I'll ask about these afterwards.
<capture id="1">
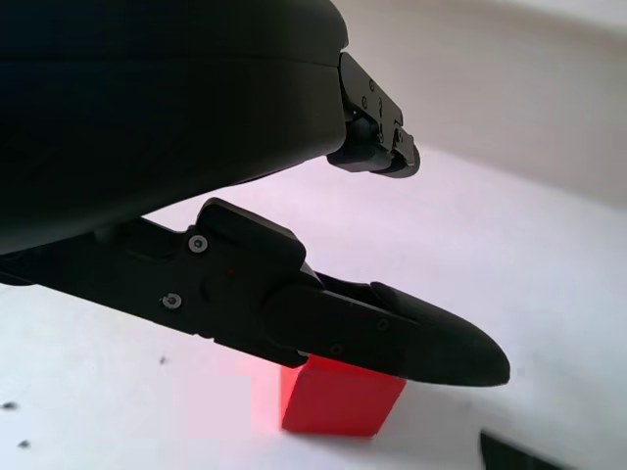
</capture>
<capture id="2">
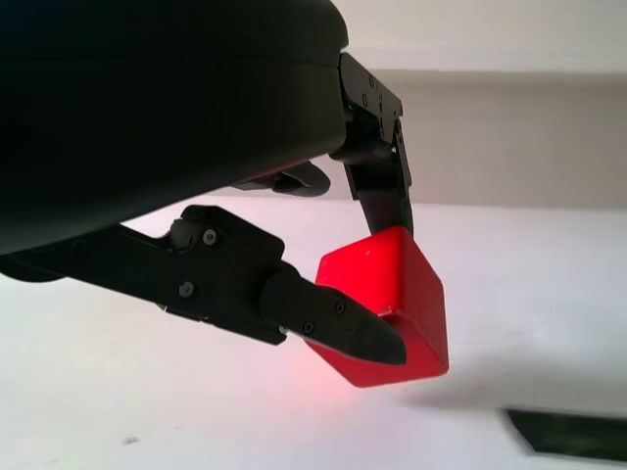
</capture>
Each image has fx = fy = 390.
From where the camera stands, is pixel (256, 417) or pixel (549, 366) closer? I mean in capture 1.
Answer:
pixel (256, 417)
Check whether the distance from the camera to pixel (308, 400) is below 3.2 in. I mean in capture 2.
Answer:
no
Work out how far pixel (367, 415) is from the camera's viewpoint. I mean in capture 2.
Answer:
7.1 in
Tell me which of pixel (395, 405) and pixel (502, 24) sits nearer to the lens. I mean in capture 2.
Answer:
pixel (395, 405)
